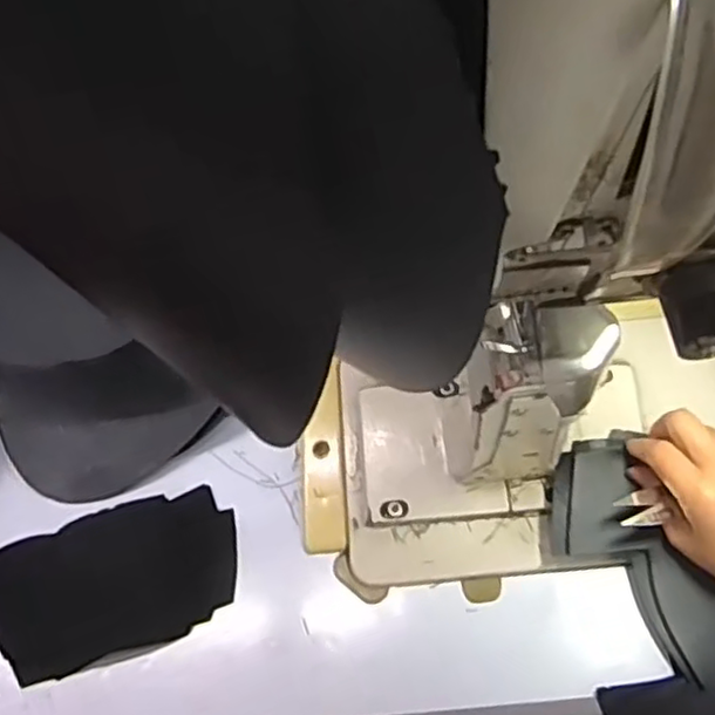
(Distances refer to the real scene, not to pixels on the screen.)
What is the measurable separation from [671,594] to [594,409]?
0.135 meters

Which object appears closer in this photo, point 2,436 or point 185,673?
point 185,673

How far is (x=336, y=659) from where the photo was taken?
1.603ft

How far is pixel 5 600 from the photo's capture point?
525mm

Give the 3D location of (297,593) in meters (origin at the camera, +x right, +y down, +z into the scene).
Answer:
(-0.040, 0.158, 0.514)

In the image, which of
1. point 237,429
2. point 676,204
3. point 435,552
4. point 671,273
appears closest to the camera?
point 676,204

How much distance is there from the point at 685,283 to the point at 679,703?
325 mm

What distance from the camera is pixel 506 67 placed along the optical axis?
173 millimetres

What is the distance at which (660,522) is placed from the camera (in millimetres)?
474

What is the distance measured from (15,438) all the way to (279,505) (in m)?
0.206

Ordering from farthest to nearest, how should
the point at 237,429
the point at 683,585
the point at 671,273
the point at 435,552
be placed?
the point at 237,429 > the point at 435,552 > the point at 683,585 > the point at 671,273

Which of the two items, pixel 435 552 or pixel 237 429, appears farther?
pixel 237 429

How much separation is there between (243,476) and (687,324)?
392 mm

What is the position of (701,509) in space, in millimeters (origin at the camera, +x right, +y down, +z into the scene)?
(201, 89, 435)

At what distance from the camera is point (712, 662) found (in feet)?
1.453

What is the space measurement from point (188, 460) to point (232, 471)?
3.6 cm

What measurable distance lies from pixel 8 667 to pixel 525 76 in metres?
0.505

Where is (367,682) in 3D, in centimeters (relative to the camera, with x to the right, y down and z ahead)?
(0.6, 20.6, 48.0)

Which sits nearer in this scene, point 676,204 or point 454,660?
point 676,204

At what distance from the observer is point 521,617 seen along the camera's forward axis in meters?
0.491

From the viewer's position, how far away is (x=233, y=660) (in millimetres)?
495

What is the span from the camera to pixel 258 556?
53.1 cm

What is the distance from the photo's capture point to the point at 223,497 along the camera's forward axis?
0.557m
